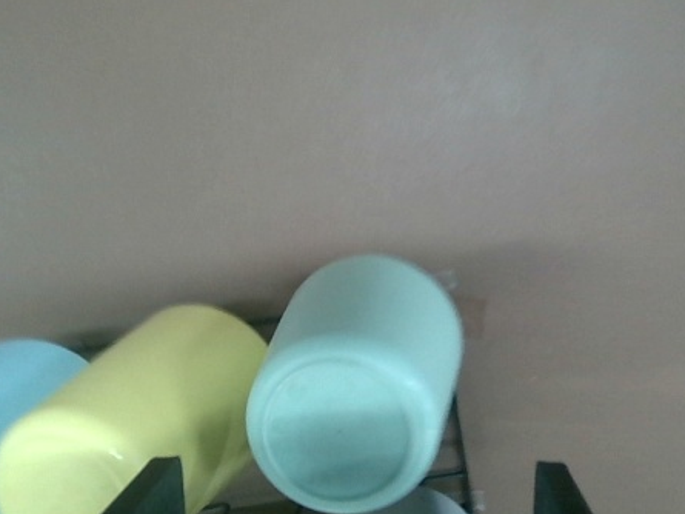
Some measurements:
In the image from the wrist camera, what shift lines the gripper up on the sage-green cup near (353, 382)?
A) left 0.4 centimeters, down 2.2 centimeters
B) left 0.4 centimeters, up 2.2 centimeters
B)
Before grasping the yellow cup near (125, 419), what lateral and vertical alignment move is needed?
A) left 7.7 centimeters, up 0.6 centimeters
B) right 7.7 centimeters, up 0.6 centimeters
A)
Can you tell me the distance from the gripper's fingers to the rack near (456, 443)?
A) 5.0 centimeters
B) 9.8 centimeters
C) 2.6 centimeters
D) 18.9 centimeters
D)
